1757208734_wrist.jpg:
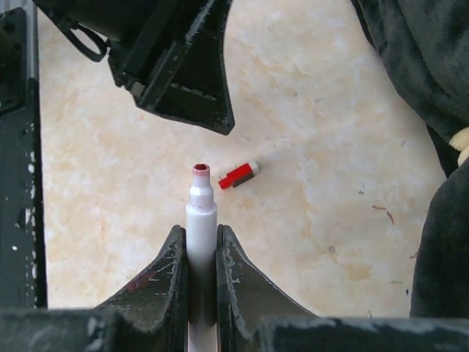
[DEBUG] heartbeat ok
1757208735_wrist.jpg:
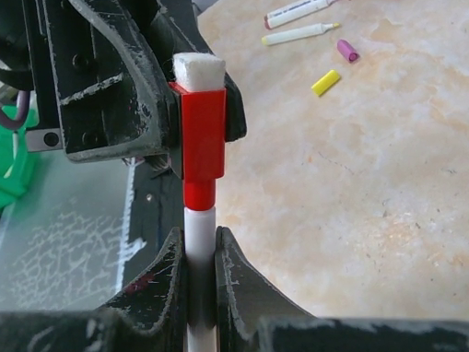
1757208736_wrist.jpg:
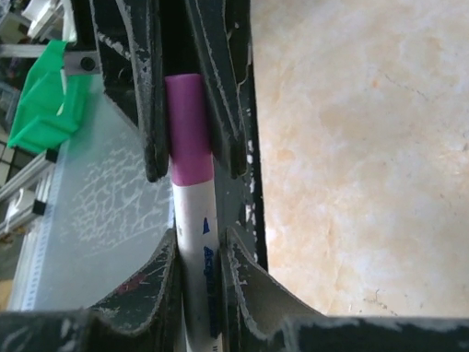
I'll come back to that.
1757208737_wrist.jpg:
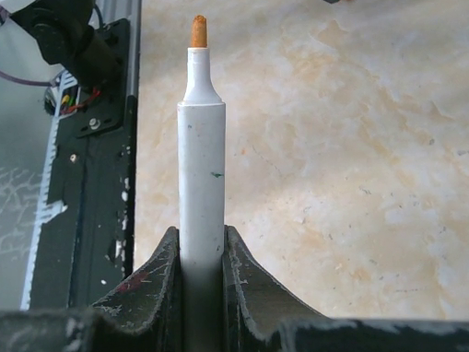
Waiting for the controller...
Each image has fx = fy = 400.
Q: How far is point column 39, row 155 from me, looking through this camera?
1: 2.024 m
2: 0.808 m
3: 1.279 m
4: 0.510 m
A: 4
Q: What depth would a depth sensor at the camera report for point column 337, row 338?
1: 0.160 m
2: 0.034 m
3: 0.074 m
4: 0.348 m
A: 2
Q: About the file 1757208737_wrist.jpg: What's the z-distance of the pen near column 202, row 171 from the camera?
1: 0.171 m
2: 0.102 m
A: 2
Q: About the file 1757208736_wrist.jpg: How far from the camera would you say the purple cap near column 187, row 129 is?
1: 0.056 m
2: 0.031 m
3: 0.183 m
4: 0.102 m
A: 4
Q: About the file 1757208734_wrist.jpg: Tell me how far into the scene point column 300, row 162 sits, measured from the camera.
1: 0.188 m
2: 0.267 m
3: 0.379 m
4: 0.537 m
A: 3
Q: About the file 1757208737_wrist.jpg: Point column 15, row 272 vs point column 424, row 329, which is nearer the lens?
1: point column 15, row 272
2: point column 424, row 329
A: 2
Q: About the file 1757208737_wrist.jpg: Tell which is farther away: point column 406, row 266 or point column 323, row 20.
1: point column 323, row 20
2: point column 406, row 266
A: 1
